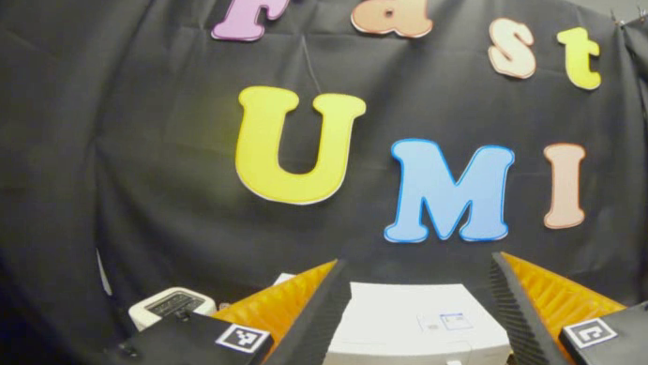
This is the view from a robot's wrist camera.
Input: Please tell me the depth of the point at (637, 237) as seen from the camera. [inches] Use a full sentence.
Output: Relative to the camera, the point at (637, 237) sits at a depth of 22.9 inches.
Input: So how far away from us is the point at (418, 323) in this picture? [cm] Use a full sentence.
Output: The estimated depth of the point at (418, 323) from the camera is 48.1 centimetres.
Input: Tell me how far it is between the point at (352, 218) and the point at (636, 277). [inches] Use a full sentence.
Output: The distance from the point at (352, 218) to the point at (636, 277) is 39.6 inches.
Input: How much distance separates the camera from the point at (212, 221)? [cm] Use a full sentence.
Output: Relative to the camera, the point at (212, 221) sits at a depth of 76.5 centimetres.
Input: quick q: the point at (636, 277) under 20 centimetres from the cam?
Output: no
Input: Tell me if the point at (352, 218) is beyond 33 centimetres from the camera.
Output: yes
